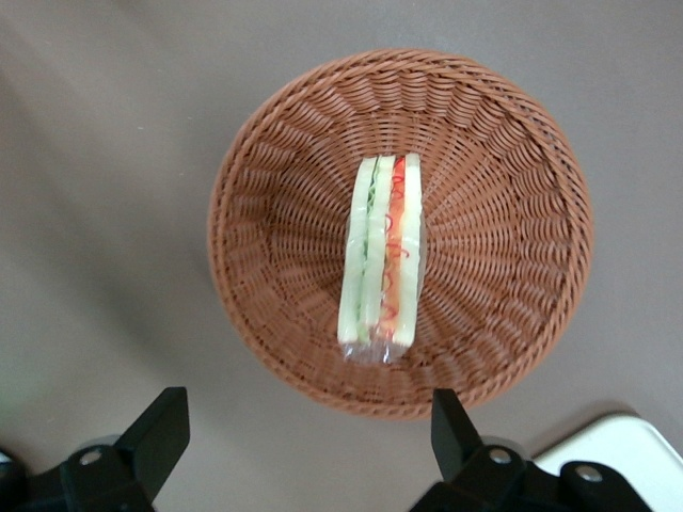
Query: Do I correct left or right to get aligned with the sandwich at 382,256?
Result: Should be right.
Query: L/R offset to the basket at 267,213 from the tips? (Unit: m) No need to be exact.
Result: 0.05 m to the left, approximately.
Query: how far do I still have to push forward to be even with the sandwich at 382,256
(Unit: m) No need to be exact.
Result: 0.12 m.
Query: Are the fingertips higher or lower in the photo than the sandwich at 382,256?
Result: In the photo, the fingertips appear lower than the sandwich at 382,256.
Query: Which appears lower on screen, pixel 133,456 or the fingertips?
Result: Pixel 133,456 is lower in the picture.
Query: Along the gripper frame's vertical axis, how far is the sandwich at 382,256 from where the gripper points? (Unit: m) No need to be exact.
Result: That's 0.04 m up, gripper frame.
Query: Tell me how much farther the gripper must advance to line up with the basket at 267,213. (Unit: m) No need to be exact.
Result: The basket at 267,213: 0.21 m.
